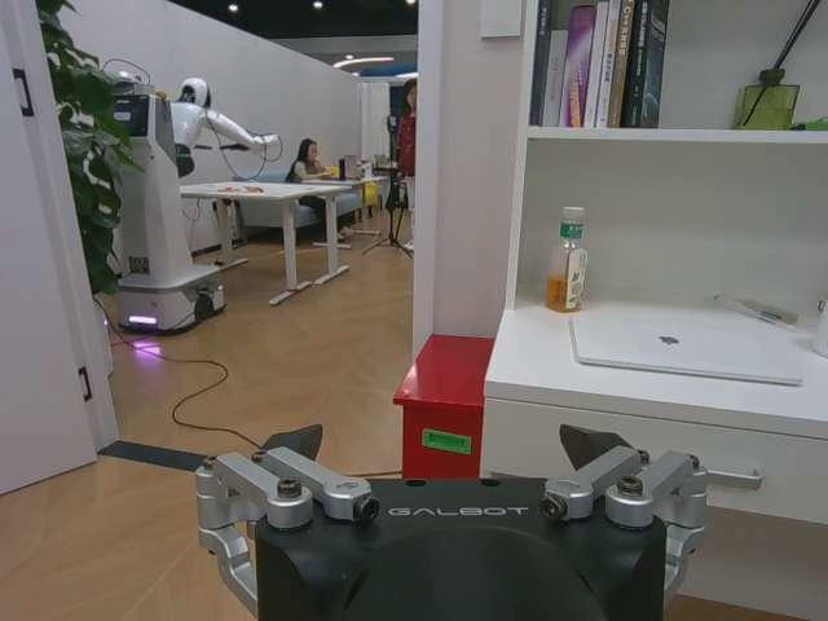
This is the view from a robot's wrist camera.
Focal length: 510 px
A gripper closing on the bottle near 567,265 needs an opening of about 65 millimeters.
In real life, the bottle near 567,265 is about 197 millimeters long.
